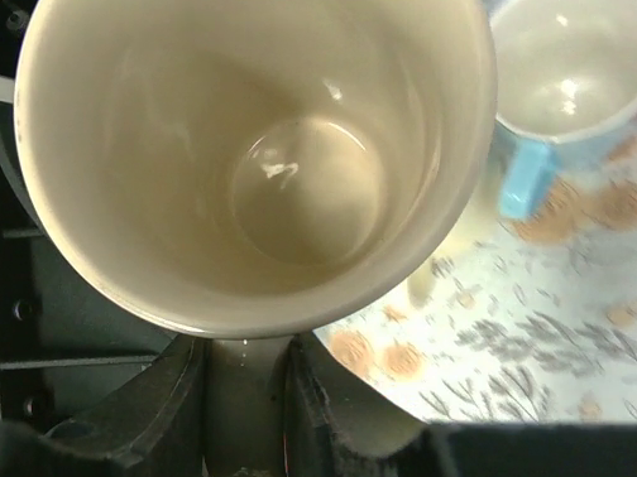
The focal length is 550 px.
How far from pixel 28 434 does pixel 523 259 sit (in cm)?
37.8

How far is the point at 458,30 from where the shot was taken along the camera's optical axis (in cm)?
10.8

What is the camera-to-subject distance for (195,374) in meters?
0.10

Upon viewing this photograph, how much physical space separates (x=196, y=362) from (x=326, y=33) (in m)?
0.08

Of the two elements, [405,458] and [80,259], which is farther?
[80,259]

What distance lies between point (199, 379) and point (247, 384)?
16mm

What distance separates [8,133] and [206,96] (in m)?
0.06

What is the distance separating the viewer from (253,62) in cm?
14.3

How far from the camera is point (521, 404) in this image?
1.218ft

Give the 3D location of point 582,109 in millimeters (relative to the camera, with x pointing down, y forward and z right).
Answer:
(-82, 374, 166)

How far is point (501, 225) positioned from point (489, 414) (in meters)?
0.13

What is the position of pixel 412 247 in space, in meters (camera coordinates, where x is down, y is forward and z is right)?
(0.002, 0.102, 0.017)

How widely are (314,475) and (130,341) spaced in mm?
96

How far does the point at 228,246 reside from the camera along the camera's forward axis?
15.0 centimetres

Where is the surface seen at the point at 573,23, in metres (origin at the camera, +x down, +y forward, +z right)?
(-0.109, 0.298, 0.128)

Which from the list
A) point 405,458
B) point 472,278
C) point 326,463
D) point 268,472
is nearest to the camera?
point 405,458

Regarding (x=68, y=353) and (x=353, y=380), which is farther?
(x=68, y=353)

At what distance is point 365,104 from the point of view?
0.477ft

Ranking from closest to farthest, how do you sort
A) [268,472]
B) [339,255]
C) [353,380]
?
[353,380]
[268,472]
[339,255]

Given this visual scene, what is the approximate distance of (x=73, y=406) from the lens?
0.16 meters

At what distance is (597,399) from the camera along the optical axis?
0.35 meters

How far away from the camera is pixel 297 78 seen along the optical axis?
0.485ft

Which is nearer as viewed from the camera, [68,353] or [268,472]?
[268,472]
